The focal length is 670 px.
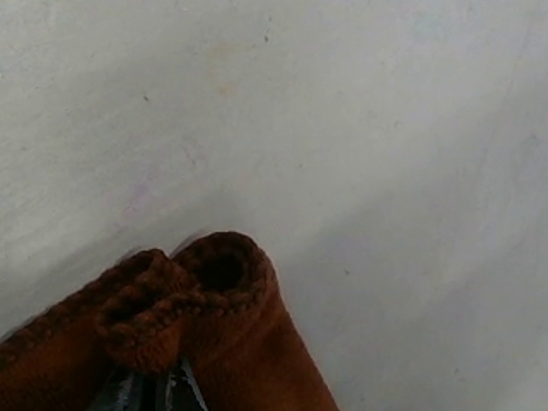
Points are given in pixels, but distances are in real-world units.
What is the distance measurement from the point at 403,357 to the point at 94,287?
4.39 inches

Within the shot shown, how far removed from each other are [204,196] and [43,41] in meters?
0.05

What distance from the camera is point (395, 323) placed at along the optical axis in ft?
0.68

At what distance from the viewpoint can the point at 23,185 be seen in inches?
5.16

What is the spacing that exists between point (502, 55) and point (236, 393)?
0.453 feet

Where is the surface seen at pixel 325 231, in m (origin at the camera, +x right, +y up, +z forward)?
(0.013, -0.007, 0.184)

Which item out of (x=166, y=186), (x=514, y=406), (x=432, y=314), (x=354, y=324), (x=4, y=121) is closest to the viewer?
(x=4, y=121)

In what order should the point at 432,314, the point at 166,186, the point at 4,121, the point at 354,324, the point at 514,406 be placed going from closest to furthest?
the point at 4,121 < the point at 166,186 < the point at 354,324 < the point at 432,314 < the point at 514,406

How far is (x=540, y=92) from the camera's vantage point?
0.24 m

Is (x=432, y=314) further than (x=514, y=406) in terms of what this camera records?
No

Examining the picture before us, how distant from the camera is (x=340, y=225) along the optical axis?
18.7cm

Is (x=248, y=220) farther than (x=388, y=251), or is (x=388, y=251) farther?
(x=388, y=251)

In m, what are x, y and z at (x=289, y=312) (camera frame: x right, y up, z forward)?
(0.004, -0.029, 0.180)

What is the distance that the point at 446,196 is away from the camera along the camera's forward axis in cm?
21.4

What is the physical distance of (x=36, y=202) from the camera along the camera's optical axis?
133 millimetres

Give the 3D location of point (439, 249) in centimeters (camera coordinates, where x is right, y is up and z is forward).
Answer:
(5.1, -1.4, 21.6)

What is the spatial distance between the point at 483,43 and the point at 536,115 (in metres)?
0.04

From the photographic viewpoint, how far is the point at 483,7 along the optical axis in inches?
8.34

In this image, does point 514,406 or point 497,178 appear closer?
point 497,178

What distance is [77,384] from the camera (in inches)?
5.36

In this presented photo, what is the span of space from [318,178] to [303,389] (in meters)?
0.06

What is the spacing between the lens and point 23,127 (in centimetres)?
13.0

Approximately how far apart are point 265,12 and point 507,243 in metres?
0.13
